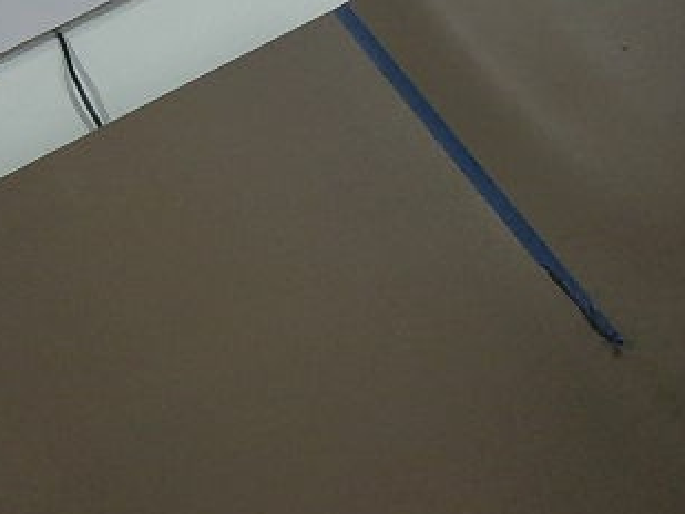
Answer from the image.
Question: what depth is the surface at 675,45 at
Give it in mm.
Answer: 589 mm from the camera.

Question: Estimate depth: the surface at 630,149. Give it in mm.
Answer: Roughly 560 mm.

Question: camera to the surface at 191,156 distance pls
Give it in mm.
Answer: Its depth is about 560 mm.

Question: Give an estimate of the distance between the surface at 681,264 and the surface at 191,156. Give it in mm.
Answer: Somewhere around 262 mm.

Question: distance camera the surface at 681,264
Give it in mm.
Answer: About 532 mm.

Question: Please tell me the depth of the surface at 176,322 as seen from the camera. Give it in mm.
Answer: About 520 mm from the camera.

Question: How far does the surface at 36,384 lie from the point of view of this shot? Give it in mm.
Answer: About 508 mm from the camera.

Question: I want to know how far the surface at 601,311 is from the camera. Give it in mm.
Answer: Approximately 520 mm.

